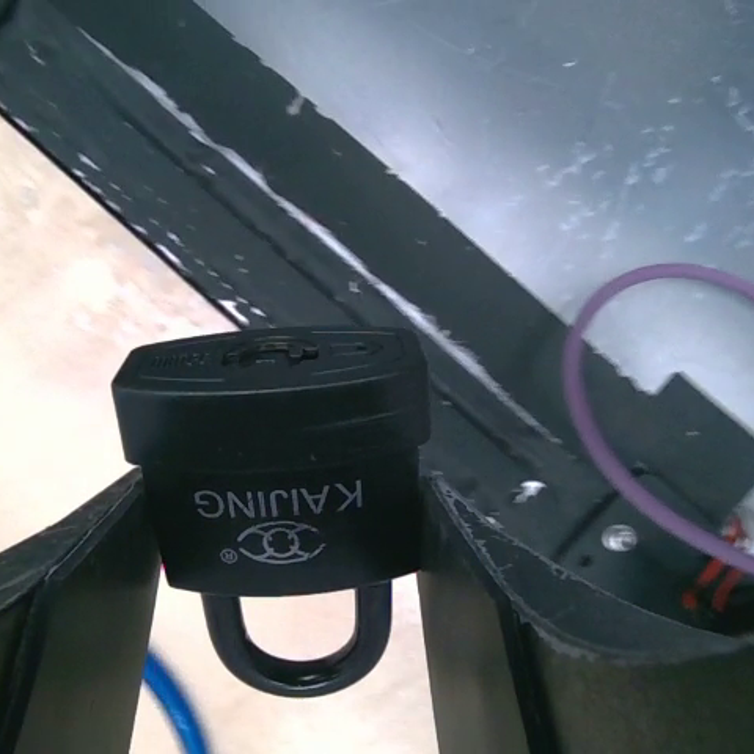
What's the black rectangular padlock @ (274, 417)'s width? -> 50 mm
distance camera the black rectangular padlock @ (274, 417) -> 115 mm
